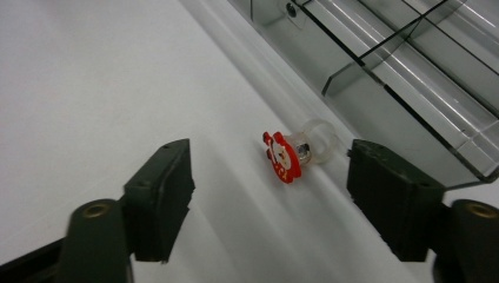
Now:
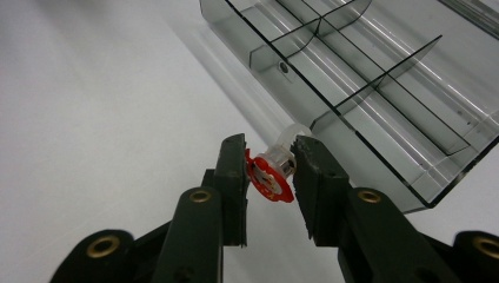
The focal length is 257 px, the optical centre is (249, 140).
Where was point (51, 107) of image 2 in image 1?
[27, 75]
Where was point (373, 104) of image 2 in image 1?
[403, 59]
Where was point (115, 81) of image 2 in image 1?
[98, 44]
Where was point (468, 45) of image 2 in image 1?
out of view
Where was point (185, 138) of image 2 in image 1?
[177, 106]
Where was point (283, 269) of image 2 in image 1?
[291, 255]
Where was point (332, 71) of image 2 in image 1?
[352, 21]
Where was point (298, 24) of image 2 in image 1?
out of view
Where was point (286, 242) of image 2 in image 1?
[296, 224]
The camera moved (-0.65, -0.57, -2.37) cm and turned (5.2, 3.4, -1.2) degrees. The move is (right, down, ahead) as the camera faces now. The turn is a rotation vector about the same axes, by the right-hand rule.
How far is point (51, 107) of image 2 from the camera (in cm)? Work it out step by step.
In image 1: (27, 75)
Lens distortion: small
Corrected for the turn = (27, 75) rotated by (-5.2, -3.4, 1.2) degrees = (5, 92)
Parallax in x = 5 − 51 = -46 px
Pixels from centre = 5 − 249 = -244 px
Depth = (focal length × move right − pixels from centre × move ahead) / parallax = (257 × (-0.65) − (-244) × (-2.37)) / (-46) = (-167.05 − 578.28) / (-46) = -745.33 / (-46) = 16.2 cm
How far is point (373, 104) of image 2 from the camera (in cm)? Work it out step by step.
In image 1: (403, 59)
Lens distortion: small
Corrected for the turn = (403, 59) rotated by (-5.2, -3.4, 1.2) degrees = (381, 89)
Parallax in y = 89 − 104 = -15 px
Pixels from centre = 89 − 140 = -51 px
Depth = (focal length × move down − pixels from centre × move ahead) / parallax = (257 × (-0.57) − (-51) × (-2.37)) / (-15) = (-146.49 − 120.87) / (-15) = -267.36 / (-15) = 17.8 cm
